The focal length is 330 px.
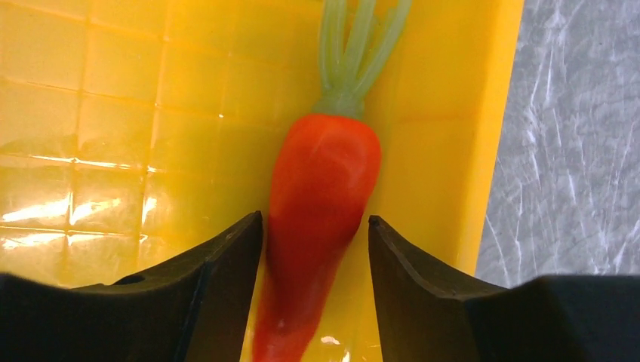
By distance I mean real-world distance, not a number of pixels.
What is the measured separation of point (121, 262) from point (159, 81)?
0.078m

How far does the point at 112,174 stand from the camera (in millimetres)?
133

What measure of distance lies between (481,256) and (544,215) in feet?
0.189

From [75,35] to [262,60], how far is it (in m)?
0.071

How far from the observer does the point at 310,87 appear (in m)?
0.155

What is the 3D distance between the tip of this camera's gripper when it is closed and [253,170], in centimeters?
3.6

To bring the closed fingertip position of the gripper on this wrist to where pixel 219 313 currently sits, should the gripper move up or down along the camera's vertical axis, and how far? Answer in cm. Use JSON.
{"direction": "down", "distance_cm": 1.8}

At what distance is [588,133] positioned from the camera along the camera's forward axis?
8.87 inches

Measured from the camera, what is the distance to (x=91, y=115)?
128 millimetres

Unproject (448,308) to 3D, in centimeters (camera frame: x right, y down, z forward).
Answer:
(1.8, 1.9, 4.9)

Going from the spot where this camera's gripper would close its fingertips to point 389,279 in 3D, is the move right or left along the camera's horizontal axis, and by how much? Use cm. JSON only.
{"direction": "right", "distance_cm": 2.4}

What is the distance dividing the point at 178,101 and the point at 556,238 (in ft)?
0.823

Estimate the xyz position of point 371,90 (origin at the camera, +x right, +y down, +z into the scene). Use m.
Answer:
(0.022, -0.044, 0.161)

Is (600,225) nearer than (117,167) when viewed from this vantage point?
No

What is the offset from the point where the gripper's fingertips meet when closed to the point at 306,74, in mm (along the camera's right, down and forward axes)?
(-3, -68, 4)

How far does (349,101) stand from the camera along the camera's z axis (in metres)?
0.139

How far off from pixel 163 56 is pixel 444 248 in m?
0.135

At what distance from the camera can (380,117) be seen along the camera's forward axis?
0.161 metres

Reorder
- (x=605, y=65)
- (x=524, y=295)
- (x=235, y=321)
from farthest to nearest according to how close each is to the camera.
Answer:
(x=605, y=65), (x=235, y=321), (x=524, y=295)

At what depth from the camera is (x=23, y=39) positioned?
119mm

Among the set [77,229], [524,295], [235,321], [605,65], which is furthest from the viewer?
[605,65]

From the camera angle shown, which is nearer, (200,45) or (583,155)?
(200,45)

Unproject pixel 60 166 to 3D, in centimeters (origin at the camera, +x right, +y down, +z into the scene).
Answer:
(-10.4, -0.5, 12.7)

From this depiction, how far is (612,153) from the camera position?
236 mm

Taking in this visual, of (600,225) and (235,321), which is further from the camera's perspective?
(600,225)

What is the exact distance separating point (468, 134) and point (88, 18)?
0.150 metres

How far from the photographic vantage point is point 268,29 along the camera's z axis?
146 mm
